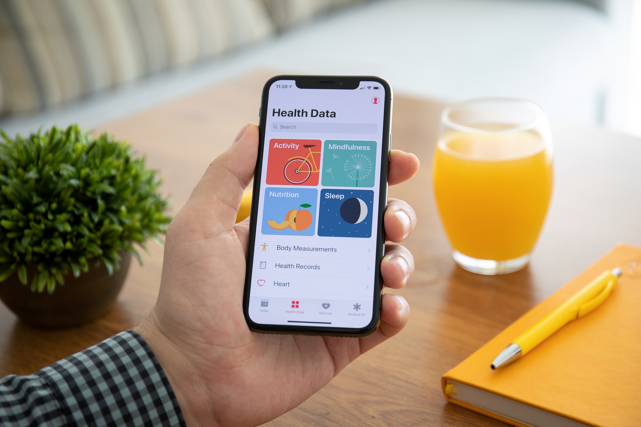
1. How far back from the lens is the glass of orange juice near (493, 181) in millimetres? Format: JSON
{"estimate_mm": 552}
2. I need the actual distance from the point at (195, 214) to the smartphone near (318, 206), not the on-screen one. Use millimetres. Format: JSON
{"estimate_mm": 68}
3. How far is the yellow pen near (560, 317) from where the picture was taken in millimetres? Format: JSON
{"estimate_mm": 506}
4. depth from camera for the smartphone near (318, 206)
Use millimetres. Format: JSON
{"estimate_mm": 512}
